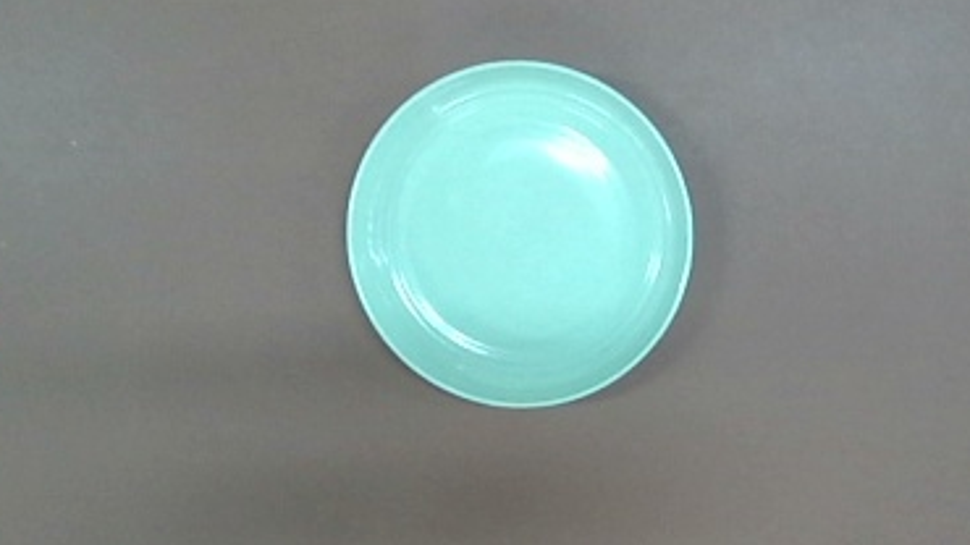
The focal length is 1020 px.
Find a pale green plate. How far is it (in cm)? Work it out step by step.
Location: (517, 213)
Edges: (347, 233), (690, 233)
Size in the image = 690 - 347 = 343 px
Actual size ≈ 19.8 cm
Depth = focal length × actual size / size in the image = 1020 × 19.8 / 343 = 58.9 cm
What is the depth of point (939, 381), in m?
0.62
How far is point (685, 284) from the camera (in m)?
0.58
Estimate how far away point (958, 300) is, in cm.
61.0
